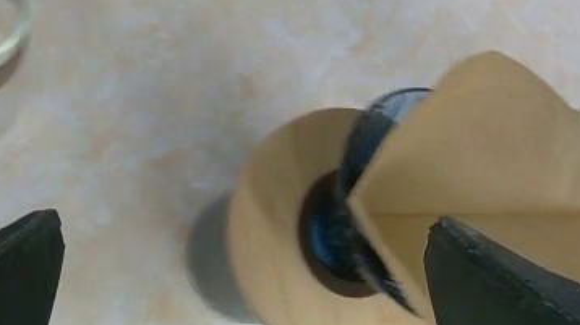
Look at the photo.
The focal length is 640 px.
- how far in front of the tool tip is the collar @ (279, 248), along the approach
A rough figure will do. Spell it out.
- Seven centimetres.
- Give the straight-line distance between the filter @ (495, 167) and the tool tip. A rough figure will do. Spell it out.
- Thirteen centimetres.
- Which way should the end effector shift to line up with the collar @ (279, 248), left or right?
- Right.
